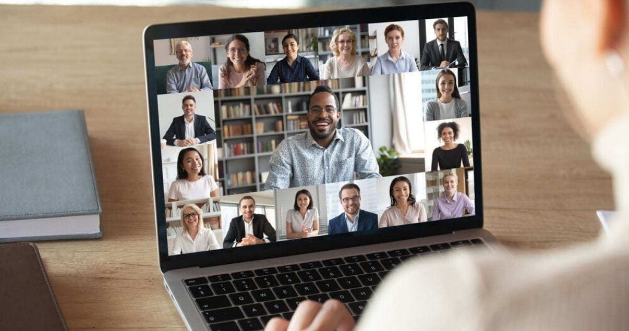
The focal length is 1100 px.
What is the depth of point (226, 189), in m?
0.922
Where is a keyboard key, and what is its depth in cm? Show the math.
Position in the image: (222, 315)
Endpoints: (203, 316), (241, 313)
Size in the image = √((241 - 203)² + (316 - 313)²) = 38 px
Real size ≈ 3.0 cm
Distance = focal length · real size / size in the image = 1100 · 3.0 / 38 = 86.8 cm
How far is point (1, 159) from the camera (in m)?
1.054
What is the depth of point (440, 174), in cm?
98.1
